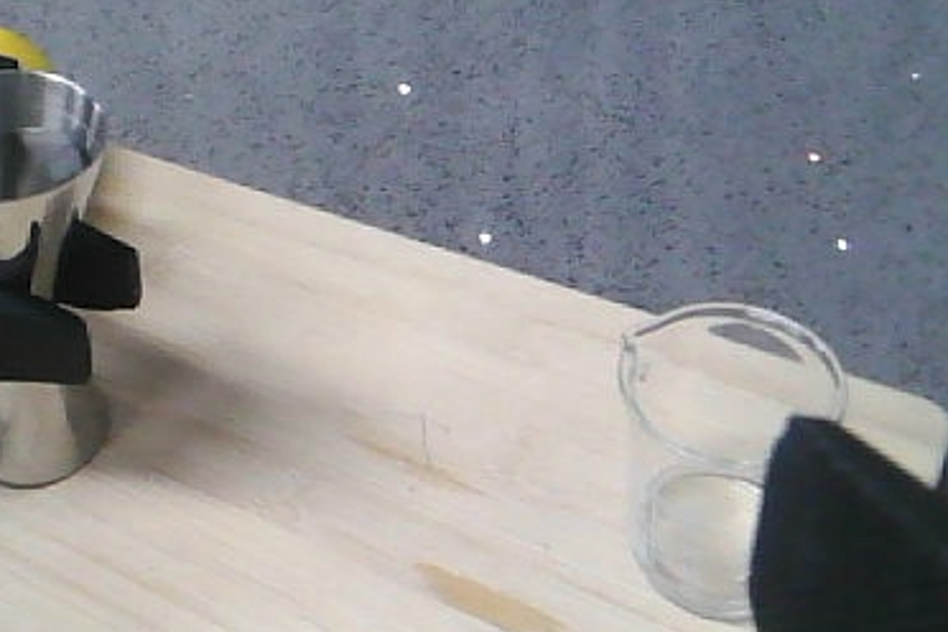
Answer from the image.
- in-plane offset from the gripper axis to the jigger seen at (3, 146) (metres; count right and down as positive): (-0.085, 0.030)
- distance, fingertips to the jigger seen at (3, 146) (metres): 0.208
